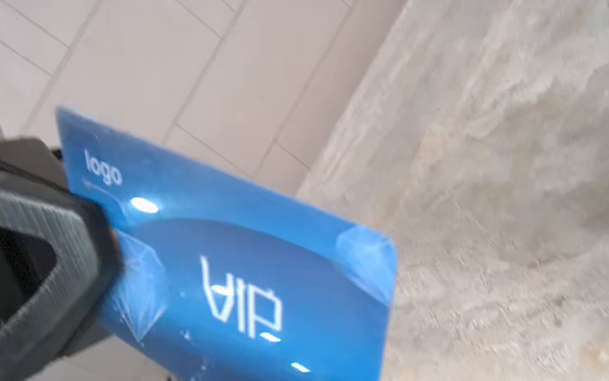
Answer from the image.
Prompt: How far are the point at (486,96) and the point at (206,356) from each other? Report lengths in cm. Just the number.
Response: 39.8

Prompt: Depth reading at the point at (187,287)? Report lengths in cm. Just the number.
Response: 10.5

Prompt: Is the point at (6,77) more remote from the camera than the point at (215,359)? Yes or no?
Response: Yes

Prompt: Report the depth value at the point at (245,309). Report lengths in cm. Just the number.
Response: 9.5

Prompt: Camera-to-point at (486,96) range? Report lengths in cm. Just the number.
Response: 44.0

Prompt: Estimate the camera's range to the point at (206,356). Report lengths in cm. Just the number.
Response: 10.7

